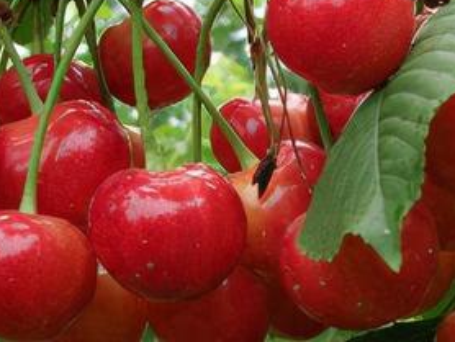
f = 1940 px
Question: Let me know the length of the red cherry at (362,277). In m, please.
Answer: 0.024m, roughly.

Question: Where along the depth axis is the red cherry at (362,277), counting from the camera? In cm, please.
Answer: I'd say 30.1cm.

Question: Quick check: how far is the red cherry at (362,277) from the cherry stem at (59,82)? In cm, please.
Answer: approx 6.0cm

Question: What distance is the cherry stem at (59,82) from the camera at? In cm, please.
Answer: It's 31.7cm away.

